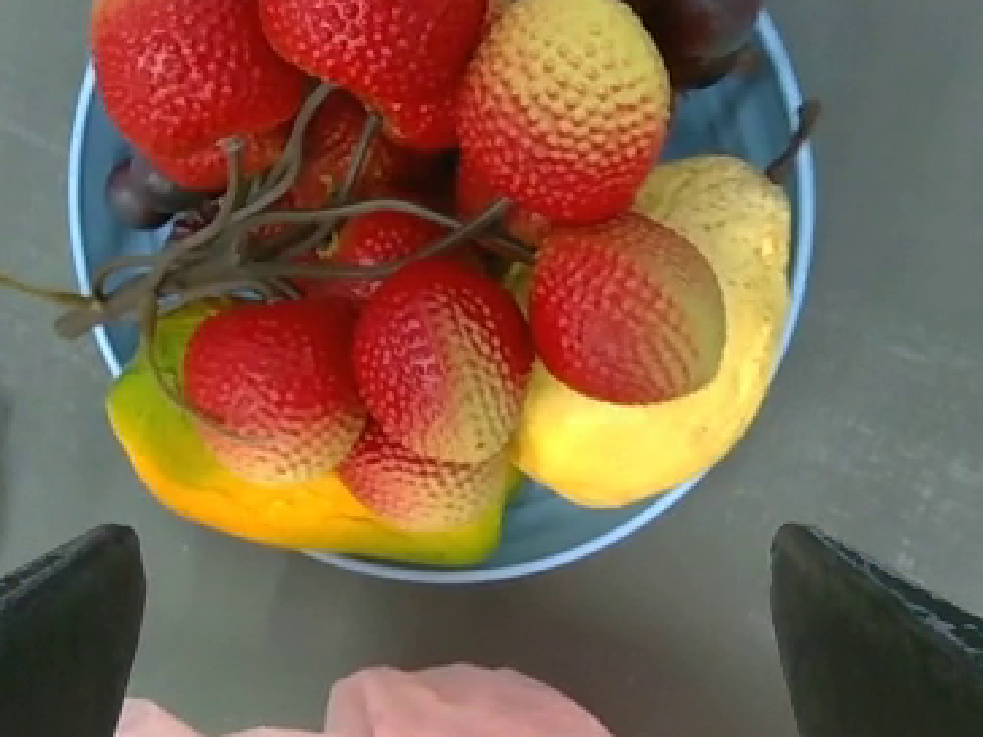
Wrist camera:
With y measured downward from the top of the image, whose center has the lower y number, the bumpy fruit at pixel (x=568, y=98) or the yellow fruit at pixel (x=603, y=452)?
The bumpy fruit

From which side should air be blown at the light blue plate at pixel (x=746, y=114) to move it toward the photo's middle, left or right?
Right

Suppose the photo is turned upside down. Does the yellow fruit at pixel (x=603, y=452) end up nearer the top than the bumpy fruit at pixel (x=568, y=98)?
Yes

